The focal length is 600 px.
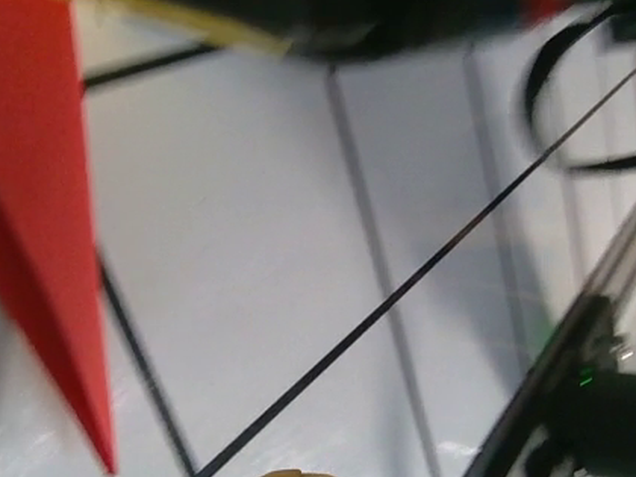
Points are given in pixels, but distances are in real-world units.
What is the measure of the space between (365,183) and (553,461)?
20.6cm

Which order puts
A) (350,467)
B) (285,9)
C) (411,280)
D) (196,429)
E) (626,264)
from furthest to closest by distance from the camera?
(626,264) → (411,280) → (350,467) → (196,429) → (285,9)

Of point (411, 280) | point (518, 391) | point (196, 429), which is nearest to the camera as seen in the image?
point (196, 429)

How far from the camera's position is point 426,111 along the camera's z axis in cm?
24.5

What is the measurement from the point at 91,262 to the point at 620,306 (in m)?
0.439

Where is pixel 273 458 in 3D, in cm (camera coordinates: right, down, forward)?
(-1.3, 6.5, 17.3)

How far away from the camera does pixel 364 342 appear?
0.688ft

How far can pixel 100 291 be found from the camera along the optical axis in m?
0.133

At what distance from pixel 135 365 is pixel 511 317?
0.726 feet

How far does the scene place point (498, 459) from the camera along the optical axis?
0.286m

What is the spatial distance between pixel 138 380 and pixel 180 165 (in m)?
0.054

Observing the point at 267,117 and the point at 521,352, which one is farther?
the point at 521,352

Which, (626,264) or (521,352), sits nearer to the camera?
(521,352)

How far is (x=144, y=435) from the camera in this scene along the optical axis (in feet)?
0.456

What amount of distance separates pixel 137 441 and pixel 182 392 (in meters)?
0.017

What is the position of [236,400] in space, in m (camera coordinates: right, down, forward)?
(-0.022, 0.045, 0.163)

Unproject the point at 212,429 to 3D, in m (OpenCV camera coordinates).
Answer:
(-0.028, 0.051, 0.156)

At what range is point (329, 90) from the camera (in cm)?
19.8

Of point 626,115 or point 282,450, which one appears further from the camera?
point 626,115

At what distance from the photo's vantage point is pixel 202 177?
157 mm

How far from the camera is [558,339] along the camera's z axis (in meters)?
0.357

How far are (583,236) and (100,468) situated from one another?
0.354 meters

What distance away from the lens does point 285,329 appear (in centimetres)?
17.9
